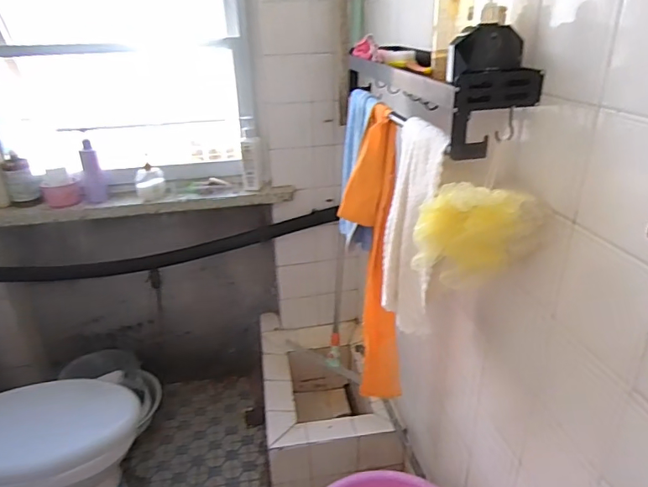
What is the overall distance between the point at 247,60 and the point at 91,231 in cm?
103.3

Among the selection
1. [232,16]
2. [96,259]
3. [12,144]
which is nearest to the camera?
[232,16]

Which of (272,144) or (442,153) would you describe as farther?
(272,144)

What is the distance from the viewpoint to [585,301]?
638mm

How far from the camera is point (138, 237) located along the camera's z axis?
79.67 inches

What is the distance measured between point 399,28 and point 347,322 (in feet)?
3.317

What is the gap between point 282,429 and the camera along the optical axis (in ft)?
5.100

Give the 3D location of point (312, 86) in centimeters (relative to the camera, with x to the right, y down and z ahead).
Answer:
(-3.9, -53.6, 162.4)

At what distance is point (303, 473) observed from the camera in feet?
4.940

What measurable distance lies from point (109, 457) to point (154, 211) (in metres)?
0.831

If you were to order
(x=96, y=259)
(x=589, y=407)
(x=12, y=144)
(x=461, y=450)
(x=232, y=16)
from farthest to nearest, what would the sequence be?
(x=96, y=259)
(x=12, y=144)
(x=232, y=16)
(x=461, y=450)
(x=589, y=407)

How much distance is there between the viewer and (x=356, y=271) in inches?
68.09

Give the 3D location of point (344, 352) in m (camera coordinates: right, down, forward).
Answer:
(0.079, 0.419, 1.825)

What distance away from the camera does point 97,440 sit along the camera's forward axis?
1514mm

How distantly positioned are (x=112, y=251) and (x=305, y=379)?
39.90 inches

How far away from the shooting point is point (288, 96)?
165.2 centimetres

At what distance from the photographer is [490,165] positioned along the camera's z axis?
70.3 cm

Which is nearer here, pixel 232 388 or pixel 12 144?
pixel 12 144

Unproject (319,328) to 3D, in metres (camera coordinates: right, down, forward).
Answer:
(-0.019, 0.359, 1.997)

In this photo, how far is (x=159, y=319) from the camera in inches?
87.06

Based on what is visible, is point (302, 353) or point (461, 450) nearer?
point (461, 450)

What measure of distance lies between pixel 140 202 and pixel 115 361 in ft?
2.713

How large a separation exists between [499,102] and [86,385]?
61.83 inches
